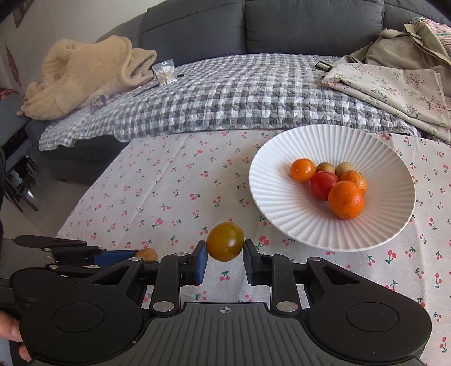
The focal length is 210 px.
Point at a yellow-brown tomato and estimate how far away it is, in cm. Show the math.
Pixel: (225, 241)
Edge pixels: (225, 221), (225, 261)
Span in the image = 261 - 221 = 40 px
Physical span ~ 2.7 cm
Depth = focal length * physical span / span in the image = 210 * 2.7 / 40 = 14.2 cm
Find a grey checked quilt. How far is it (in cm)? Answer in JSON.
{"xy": [240, 96], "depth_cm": 40.3}
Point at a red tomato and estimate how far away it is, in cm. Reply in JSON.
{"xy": [324, 185], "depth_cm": 22.8}
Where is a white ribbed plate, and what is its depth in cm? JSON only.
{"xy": [282, 205], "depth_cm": 23.0}
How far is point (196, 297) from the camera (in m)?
0.206
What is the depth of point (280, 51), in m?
0.666
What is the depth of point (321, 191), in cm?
23.1
